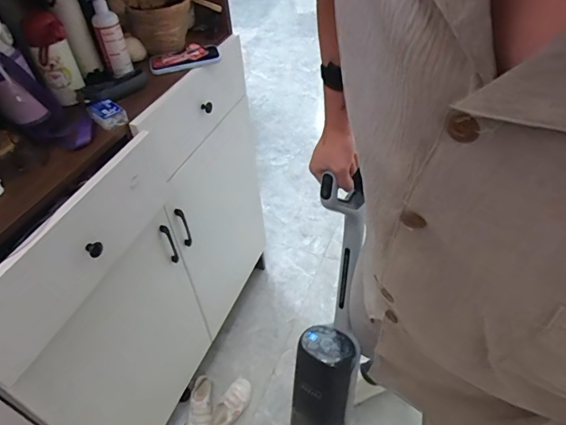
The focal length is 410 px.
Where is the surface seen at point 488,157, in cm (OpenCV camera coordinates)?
(10.8, -2.9, 22.4)

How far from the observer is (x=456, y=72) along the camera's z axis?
22.7 cm

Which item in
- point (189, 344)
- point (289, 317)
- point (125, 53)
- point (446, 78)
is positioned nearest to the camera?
point (446, 78)

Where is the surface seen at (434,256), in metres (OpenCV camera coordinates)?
(0.110, 0.032, 0.309)

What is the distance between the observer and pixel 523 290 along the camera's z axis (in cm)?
24.3

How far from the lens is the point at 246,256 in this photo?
1.465 meters

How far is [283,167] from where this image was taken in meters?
2.259

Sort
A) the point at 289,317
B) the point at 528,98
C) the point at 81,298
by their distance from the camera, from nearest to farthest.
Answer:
the point at 528,98 → the point at 81,298 → the point at 289,317

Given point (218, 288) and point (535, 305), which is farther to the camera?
point (218, 288)

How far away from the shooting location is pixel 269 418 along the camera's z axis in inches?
54.68

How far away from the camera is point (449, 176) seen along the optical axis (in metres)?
0.251

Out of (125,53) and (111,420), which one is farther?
(111,420)

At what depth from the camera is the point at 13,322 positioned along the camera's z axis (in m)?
0.594

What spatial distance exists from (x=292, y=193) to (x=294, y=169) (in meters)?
0.173

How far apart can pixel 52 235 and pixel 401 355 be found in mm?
526

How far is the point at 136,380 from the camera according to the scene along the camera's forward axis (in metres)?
1.058

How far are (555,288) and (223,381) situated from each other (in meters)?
1.400

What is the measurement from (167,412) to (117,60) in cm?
100.4

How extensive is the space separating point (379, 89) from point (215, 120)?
32.66 inches

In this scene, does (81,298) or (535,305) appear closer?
(535,305)

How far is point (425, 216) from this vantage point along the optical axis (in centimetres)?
28.5

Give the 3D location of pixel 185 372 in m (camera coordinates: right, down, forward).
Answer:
(-0.303, 0.494, 1.279)

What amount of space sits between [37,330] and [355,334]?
609 mm
